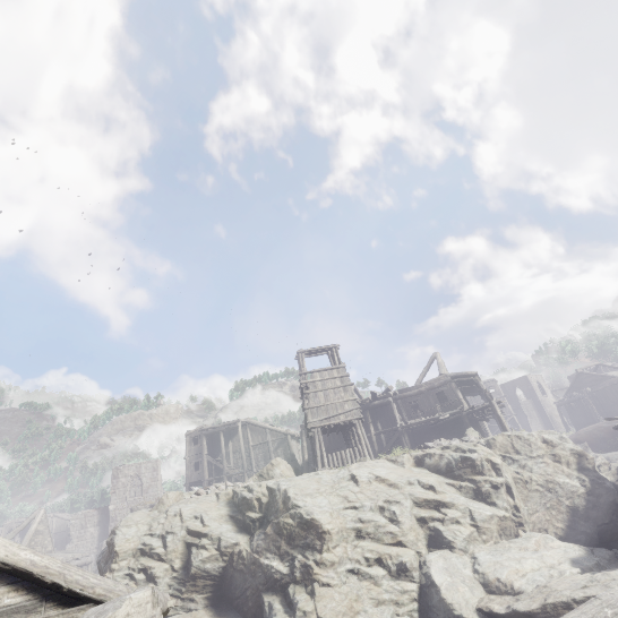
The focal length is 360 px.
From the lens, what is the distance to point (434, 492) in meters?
15.4

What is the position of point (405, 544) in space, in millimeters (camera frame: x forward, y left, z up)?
(13625, -3565, -8841)

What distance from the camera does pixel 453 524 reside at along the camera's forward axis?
1453 cm

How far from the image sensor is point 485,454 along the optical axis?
17.3 metres

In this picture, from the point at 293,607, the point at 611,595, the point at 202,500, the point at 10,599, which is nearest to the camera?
the point at 10,599

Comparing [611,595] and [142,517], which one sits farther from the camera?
[142,517]

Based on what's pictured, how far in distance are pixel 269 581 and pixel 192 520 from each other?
4.40m

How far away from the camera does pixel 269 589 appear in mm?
12930

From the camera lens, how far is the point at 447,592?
11771 mm

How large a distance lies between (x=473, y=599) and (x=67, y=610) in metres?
11.5

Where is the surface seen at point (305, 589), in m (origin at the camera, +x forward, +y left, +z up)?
(12.17, 0.15, -9.36)

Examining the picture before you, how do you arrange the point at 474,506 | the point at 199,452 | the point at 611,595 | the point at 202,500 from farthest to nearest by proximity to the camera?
the point at 199,452
the point at 202,500
the point at 474,506
the point at 611,595

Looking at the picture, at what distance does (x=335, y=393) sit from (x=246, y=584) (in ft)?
42.9

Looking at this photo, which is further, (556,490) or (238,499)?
(556,490)

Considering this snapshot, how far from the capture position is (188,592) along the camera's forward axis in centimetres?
1388

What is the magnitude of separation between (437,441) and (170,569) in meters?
14.8

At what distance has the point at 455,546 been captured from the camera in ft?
45.2

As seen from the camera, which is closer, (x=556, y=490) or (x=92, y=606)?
(x=92, y=606)

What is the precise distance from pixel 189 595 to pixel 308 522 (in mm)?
5540

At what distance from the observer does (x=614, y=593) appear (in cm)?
664

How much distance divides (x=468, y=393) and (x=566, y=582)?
2820 cm

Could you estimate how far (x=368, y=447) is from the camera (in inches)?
922

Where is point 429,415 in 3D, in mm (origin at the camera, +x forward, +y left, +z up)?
(30122, -9890, -9047)
